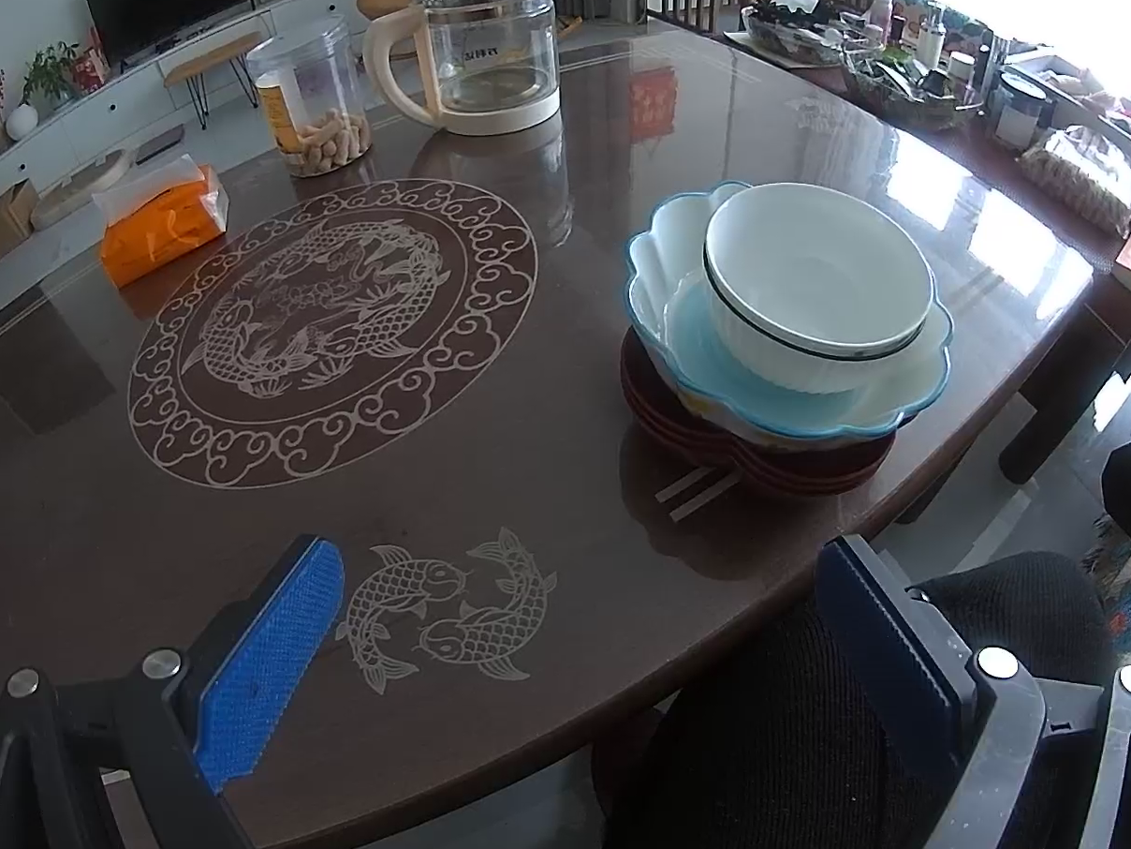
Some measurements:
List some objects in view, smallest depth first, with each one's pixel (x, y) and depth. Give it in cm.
1. white bowl: [813, 271], 27.9 cm
2. dark red plate: [653, 405], 27.9 cm
3. white bowl: [668, 295], 28.5 cm
4. orange tissue pack: [154, 218], 46.0 cm
5. clear plastic jar: [305, 79], 48.6 cm
6. wooden stool: [191, 73], 185.8 cm

